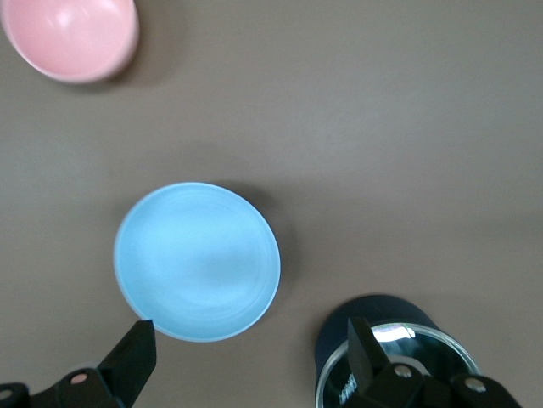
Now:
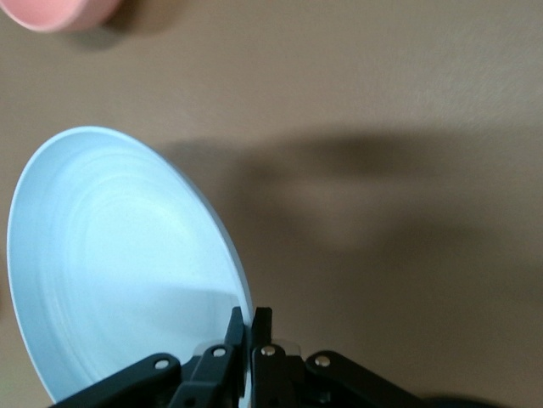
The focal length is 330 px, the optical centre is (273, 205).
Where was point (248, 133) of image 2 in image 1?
[223, 149]
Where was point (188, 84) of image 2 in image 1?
[176, 117]
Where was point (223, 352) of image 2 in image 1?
on the gripper
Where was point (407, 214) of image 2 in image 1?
[325, 192]
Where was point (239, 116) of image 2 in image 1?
[216, 139]
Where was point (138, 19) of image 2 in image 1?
[133, 70]
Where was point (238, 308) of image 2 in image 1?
on the gripper
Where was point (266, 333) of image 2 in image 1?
on the gripper
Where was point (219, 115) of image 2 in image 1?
[200, 138]
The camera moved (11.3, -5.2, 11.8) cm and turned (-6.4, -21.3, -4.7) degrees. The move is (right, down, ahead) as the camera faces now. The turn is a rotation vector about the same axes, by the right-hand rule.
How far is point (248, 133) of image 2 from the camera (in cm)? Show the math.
In image 1: (223, 149)
Lens distortion: small
Without the rotation = (223, 149) rotated by (6.4, 21.3, 4.7) degrees = (354, 110)
Disparity in x = 354 - 248 = 106 px
Pixels from centre = 354 - 273 = 81 px
Depth = (focal length × move right - pixels from centre × move ahead) / disparity = (330 × 11.3 - 81 × 11.8) / 106 = (3729 - 955.8) / 106 = 2773.2 / 106 = 26.2 cm
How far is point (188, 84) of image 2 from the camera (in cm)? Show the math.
In image 1: (176, 117)
Lens distortion: small
Without the rotation = (176, 117) rotated by (6.4, 21.3, 4.7) degrees = (309, 77)
Disparity in x = 309 - 188 = 121 px
Pixels from centre = 309 - 273 = 36 px
Depth = (focal length × move right - pixels from centre × move ahead) / disparity = (330 × 11.3 - 36 × 11.8) / 121 = (3729 - 424.8) / 121 = 3304.2 / 121 = 27.3 cm
